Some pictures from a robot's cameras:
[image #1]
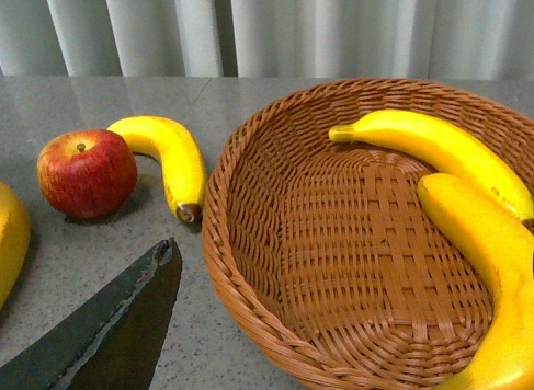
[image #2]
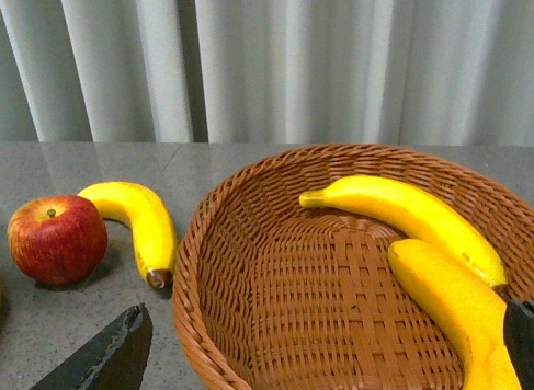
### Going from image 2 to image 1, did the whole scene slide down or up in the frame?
Up

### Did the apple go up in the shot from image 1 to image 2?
No

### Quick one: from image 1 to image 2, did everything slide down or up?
Down

